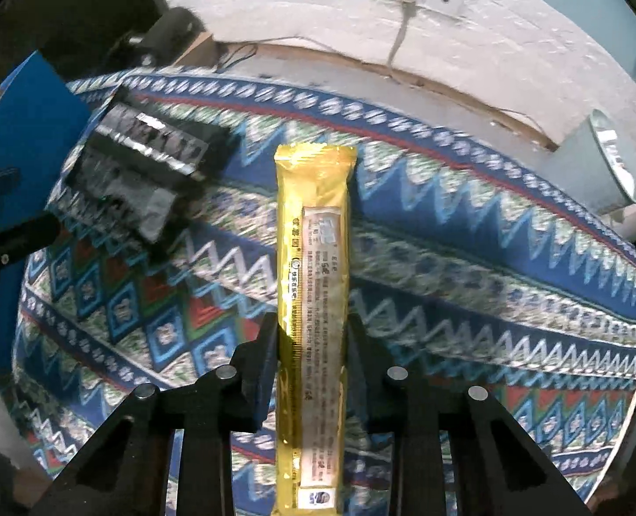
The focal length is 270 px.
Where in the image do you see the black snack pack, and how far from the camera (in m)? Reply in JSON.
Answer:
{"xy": [148, 168], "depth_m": 0.130}

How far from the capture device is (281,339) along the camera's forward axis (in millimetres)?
109

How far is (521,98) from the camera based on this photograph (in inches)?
18.57

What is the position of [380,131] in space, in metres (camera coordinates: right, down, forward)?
(0.037, -0.073, 0.143)

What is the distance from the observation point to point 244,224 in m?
0.15

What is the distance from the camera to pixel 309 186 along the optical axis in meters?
0.12

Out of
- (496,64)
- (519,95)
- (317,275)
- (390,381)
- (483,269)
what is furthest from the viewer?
(519,95)

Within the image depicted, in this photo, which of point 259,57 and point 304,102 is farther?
point 259,57

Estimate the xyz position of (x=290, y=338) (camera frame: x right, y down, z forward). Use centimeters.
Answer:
(-1.1, 3.3, 10.9)

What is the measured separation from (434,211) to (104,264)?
216mm

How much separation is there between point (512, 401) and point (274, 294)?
0.18 meters

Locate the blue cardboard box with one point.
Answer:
(20, 138)

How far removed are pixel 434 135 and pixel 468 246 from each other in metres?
0.07

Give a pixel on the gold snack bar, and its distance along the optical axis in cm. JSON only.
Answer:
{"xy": [315, 287], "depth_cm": 11.2}

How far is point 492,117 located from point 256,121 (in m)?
0.75

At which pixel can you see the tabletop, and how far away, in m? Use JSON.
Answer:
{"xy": [499, 278], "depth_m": 0.140}

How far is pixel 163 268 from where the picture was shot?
0.15m

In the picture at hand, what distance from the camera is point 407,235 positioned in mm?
146

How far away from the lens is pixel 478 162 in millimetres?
138

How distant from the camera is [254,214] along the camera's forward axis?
0.15 meters

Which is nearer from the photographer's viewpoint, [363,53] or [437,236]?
[437,236]
